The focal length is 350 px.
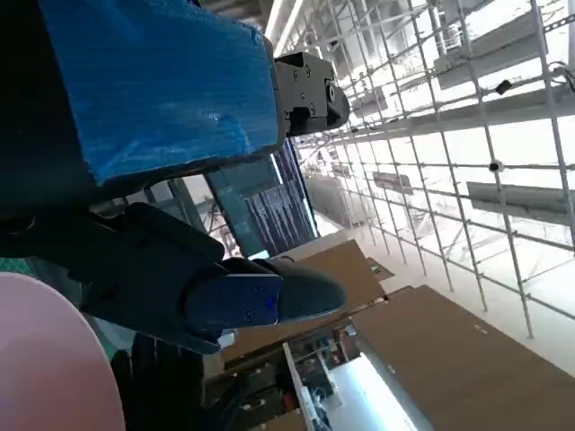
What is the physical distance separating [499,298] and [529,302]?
282 mm

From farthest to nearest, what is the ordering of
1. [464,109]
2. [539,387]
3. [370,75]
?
1. [370,75]
2. [464,109]
3. [539,387]

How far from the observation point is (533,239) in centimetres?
262.6

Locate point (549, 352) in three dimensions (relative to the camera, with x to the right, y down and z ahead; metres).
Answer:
(1.879, 0.963, 2.492)

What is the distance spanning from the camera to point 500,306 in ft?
10.085

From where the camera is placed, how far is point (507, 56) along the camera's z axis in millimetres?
2291

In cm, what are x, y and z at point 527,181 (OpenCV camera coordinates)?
(174.0, -26.0, 251.6)

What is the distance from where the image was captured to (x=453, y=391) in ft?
6.916

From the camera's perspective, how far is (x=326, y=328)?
135.11 inches

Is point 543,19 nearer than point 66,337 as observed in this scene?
No

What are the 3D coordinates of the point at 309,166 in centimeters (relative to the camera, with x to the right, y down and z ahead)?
(35.4, -78.8, 542.6)

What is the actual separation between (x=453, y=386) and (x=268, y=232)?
1.638 metres

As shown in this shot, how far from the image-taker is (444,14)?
2.719 metres

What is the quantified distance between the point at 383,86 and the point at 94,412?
4.130m

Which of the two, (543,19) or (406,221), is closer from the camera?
(543,19)

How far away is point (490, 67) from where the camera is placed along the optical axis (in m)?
2.446

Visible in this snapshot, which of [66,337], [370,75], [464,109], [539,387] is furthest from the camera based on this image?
[370,75]

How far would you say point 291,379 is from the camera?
281.6cm

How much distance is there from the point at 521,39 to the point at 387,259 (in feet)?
10.050

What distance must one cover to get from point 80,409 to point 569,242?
298.7cm

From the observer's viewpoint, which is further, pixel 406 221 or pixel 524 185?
pixel 406 221

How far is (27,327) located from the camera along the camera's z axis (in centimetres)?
26.8

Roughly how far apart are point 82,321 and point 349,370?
311.1 centimetres
